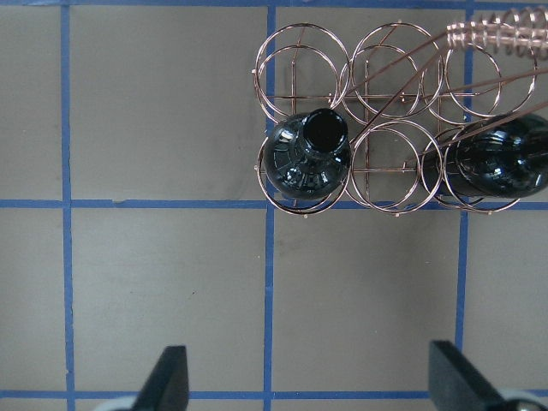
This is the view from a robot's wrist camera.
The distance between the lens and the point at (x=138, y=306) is 485 millimeters.
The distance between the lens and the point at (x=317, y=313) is 489 millimeters.
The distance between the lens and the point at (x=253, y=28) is 468 millimeters.
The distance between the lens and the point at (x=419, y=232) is 485 millimeters.
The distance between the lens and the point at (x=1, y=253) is 479 millimeters.
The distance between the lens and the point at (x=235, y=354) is 491 millimeters.
